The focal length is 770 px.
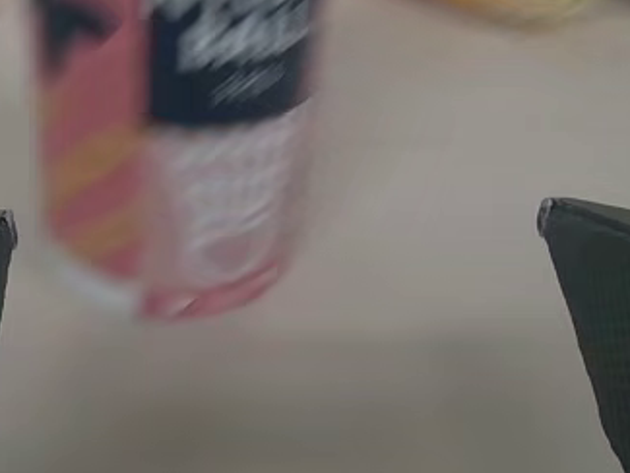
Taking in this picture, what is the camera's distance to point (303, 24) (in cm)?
14.8

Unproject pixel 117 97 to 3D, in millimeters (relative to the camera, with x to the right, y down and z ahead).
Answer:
(-38, -27, 144)

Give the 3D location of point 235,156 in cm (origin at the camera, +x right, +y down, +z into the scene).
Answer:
(-1.7, -1.7, 15.9)

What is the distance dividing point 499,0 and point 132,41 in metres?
0.241

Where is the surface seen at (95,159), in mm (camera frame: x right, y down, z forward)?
(-45, -16, 153)

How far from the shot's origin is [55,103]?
0.492 ft

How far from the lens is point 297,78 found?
0.510ft

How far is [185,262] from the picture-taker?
0.554 feet

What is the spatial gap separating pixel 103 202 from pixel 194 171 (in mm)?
21

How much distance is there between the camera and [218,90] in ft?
0.479

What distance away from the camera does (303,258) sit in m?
0.205

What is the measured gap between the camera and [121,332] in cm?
17.5

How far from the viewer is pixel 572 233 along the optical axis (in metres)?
0.100

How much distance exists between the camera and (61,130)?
153mm
